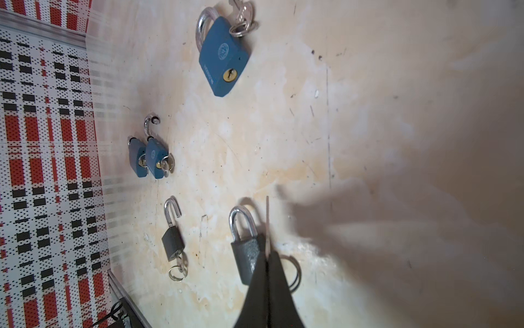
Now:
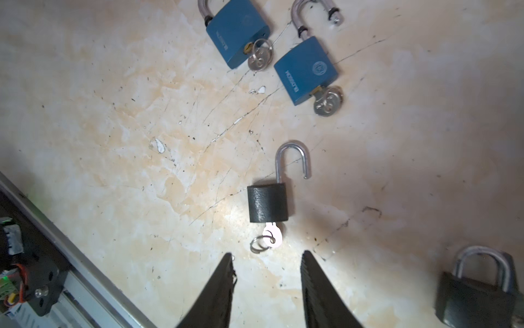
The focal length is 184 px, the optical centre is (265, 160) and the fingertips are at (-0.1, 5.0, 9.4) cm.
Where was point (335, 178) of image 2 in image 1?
[188, 207]
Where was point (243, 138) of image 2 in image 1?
[160, 210]
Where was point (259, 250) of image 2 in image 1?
[181, 278]
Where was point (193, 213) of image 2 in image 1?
[163, 270]
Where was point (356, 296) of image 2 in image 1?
[222, 286]
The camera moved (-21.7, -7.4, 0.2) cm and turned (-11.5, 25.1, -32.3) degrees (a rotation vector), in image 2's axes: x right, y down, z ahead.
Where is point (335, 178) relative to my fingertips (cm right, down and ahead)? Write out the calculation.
In image 1: (188, 207)
Lens distortion: small
Corrected for the turn = (188, 207) rotated by (11.5, -25.1, 32.3) degrees = (59, 86)
Disparity in x = 59 - 335 = -276 px
Pixels from centre = 59 - 265 = -206 px
Depth = (focal length * move right - pixels from centre * move ahead) / disparity = (184 * (-21.7) - (-206) * 0.2) / (-276) = (-3992.8 - (-41.2)) / (-276) = -3951.6 / (-276) = 14.3 cm
Right of the camera = (x - centre x) * depth / focal length = (335 - 265) * 14.3 / 184 = 5.4 cm
Down from the camera = (y - centre y) * depth / focal length = (178 - 160) * 14.3 / 184 = 1.4 cm
Offset = (right, down, depth) - fingertips = (5.4, 1.4, 14.3) - (-0.1, 5.0, 9.4) = (5.5, -3.6, 4.9) cm
Would closing now pinch that exact spot? no
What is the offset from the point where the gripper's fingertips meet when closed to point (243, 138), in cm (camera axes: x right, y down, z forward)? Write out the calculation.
In image 1: (160, 210)
Lens distortion: small
Corrected for the turn = (160, 210) rotated by (11.5, -25.1, 32.3) degrees = (2, 62)
Disparity in x = 2 - 243 = -241 px
Pixels from centre = 2 - 265 = -263 px
Depth = (focal length * move right - pixels from centre * move ahead) / disparity = (184 * (-21.7) - (-263) * 0.2) / (-241) = (-3992.8 - (-52.6)) / (-241) = -3940.2 / (-241) = 16.3 cm
Right of the camera ≈ -1.9 cm
Down from the camera ≈ -1.8 cm
Offset = (right, down, depth) - fingertips = (-1.9, -1.8, 16.3) - (-0.1, 5.0, 9.4) = (-1.8, -6.8, 6.9) cm
Would closing now pinch that exact spot? no
